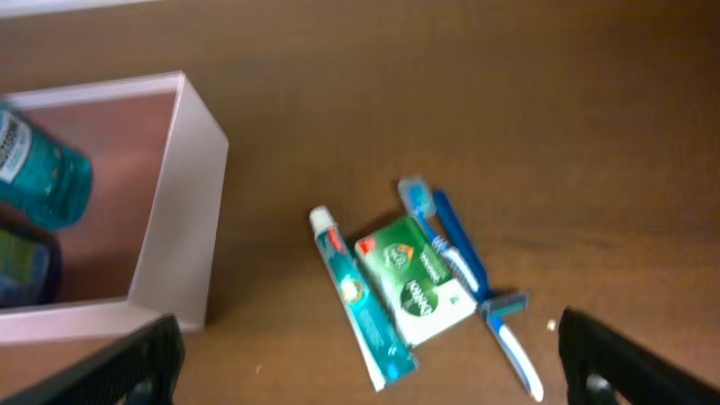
the depth at the point at (539, 154)? A rough figure will do.
=> 34 centimeters
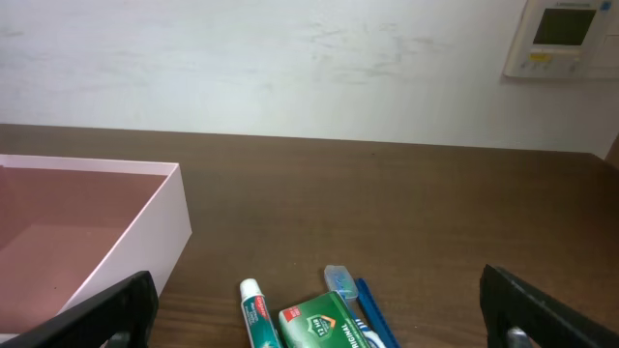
the depth at the point at (202, 330)? A rough figure will do.
=> 26 centimeters
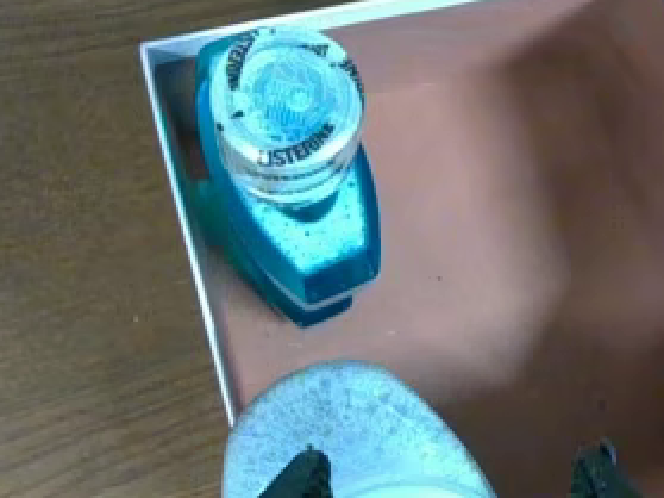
the depth at the point at (55, 418)? A rough figure will do.
=> 32 centimeters
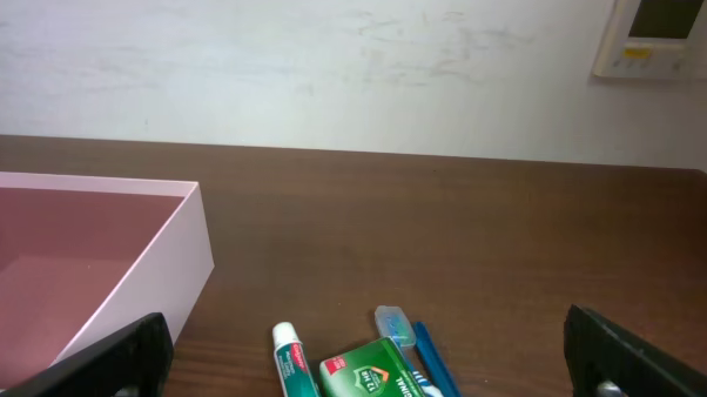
the depth at the point at (509, 61)? A rough figure will do.
=> 55 centimeters
